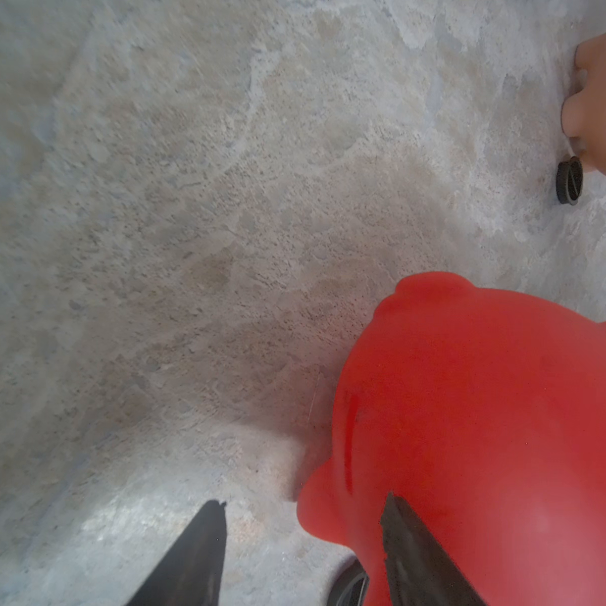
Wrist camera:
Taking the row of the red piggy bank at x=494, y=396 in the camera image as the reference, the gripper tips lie below it.
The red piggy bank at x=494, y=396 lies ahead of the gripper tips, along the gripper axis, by 14 millimetres.
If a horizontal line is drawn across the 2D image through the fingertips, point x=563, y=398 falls above it.
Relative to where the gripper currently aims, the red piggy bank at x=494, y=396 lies 53 millimetres to the right and 26 millimetres up.
